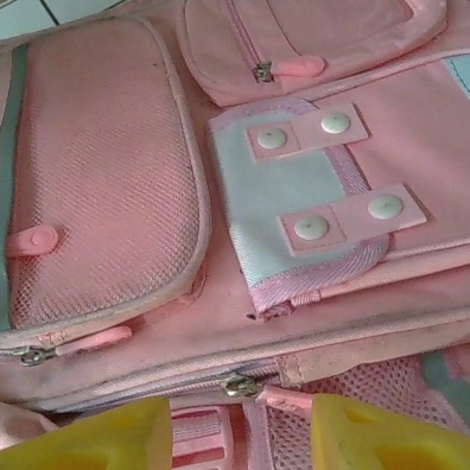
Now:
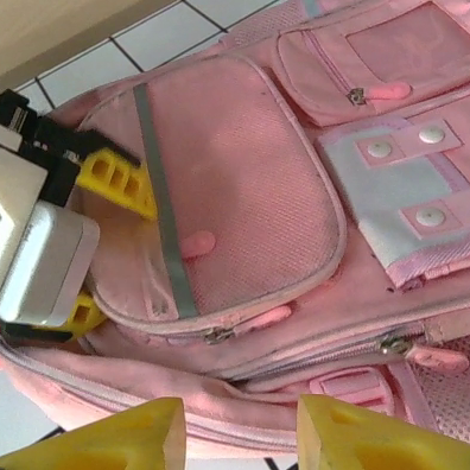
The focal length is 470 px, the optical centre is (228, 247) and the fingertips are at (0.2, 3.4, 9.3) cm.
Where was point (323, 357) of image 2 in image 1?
[159, 393]
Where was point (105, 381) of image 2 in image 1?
out of view
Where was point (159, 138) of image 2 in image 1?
[24, 110]
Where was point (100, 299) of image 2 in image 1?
out of view
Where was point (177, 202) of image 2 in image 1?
[22, 188]
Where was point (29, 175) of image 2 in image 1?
out of view
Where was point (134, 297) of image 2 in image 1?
out of view
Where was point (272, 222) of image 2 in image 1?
[125, 221]
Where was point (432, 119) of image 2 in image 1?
[341, 103]
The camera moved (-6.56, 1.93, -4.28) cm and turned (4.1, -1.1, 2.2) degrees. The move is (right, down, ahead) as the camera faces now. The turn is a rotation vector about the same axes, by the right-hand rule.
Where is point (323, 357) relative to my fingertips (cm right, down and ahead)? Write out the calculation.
In image 1: (159, 393)
Lens distortion: small
Corrected for the turn = (159, 393) rotated by (-4.1, 1.1, -2.2) degrees = (173, 433)
Parallax in x = 173 - 323 = -150 px
Pixels from centre = 173 - 228 = -55 px
Depth = (focal length * move right - pixels from centre * move ahead) / parallax = (470 * (-6.56) - (-55) * (-4.28)) / (-150) = (-3083.2 - 235.4) / (-150) = -3318.6 / (-150) = 22.1 cm
Right of the camera = (x - centre x) * depth / focal length = (323 - 228) * 22.1 / 470 = 4.5 cm
Down from the camera = (y - centre y) * depth / focal length = (357 - 247) * 22.1 / 470 = 5.2 cm
Offset = (right, down, depth) - fingertips = (4.5, 5.2, 22.1) - (0.2, 3.4, 9.3) = (4.3, 1.8, 12.8) cm
Between the fingers? no
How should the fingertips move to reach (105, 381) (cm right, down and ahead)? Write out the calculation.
In image 1: out of view, so can't triangulate
Estimated depth ~ 22.0 cm
Right of the camera = (x - centre x) * depth / focal length = (105 - 228) * 22.0 / 470 = -5.8 cm
Down from the camera = (y - centre y) * depth / focal length = (381 - 247) * 22.0 / 470 = 6.3 cm
Offset = (right, down, depth) - fingertips = (-5.8, 6.3, 22.0) - (0.2, 3.4, 9.3) = (-6.0, 2.9, 12.7) cm
Between the fingers? no
